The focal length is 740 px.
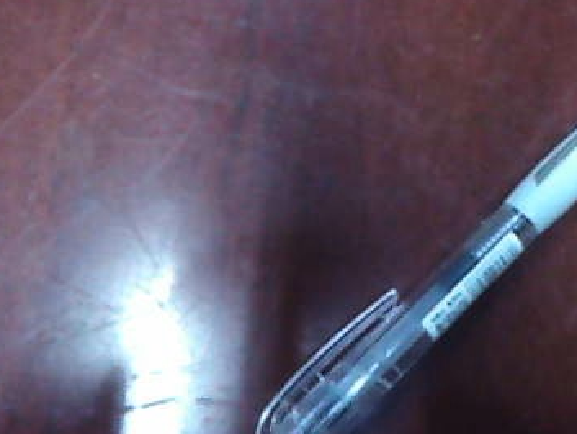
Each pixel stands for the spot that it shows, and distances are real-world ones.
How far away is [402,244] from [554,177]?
37mm

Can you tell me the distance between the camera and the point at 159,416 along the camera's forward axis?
167mm

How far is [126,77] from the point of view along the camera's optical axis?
17.6 centimetres

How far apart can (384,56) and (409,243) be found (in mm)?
45

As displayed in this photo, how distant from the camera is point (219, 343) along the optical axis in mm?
169

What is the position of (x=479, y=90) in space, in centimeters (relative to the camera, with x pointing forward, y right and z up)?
(17.6, 4.6, 3.0)

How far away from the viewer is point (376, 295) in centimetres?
17.0

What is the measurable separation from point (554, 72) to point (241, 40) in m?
0.076

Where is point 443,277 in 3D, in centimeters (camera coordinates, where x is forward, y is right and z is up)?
(16.3, 3.4, -1.3)

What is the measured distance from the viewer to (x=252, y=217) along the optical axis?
0.172 meters

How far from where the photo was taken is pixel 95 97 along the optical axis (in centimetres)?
17.5

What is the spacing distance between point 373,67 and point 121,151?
0.206 feet

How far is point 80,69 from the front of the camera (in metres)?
0.176

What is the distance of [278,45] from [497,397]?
3.77 inches

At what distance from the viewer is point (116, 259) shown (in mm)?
171

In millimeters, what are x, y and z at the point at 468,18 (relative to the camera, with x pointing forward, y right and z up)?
(178, 44, 48)

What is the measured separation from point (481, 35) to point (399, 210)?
4.8 centimetres

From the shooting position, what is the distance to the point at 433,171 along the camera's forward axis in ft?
0.570
